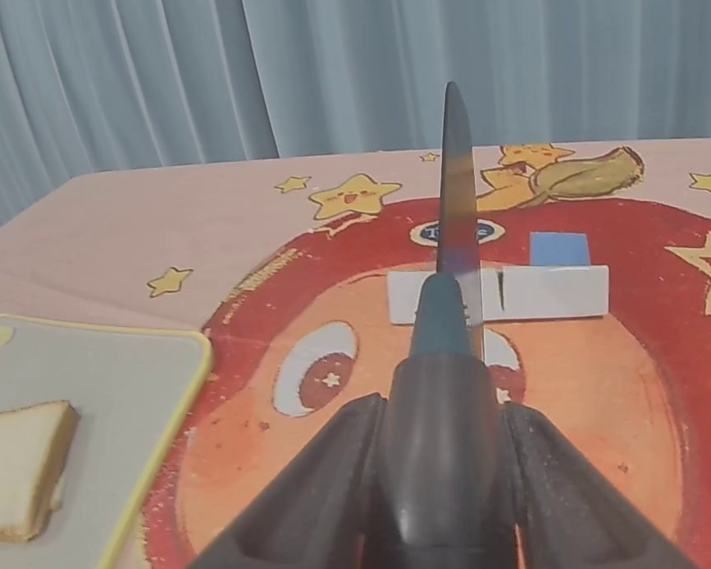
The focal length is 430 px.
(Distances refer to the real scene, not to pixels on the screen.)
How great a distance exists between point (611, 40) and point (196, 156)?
112.2 cm

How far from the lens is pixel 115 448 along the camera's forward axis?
0.683ft

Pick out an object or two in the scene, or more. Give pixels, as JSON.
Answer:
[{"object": "knife", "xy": [454, 201]}]

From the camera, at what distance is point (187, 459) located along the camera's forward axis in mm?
200

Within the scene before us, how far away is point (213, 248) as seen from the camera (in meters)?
0.353

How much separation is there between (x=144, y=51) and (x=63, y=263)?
95.2cm

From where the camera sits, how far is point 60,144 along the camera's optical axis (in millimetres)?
1445

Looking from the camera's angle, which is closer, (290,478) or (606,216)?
(290,478)

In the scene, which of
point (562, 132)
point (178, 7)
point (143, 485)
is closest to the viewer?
point (143, 485)

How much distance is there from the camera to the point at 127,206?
1.557 feet

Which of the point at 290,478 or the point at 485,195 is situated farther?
the point at 485,195

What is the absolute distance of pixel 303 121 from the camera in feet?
3.170

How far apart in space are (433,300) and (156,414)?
190 millimetres

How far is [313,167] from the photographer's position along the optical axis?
0.450 meters

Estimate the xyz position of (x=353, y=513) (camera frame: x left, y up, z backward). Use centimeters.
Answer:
(0.2, -3.9, -7.1)

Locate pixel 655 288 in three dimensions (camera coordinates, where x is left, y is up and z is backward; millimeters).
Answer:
(-164, -9, -202)

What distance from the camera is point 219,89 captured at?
100.5 cm
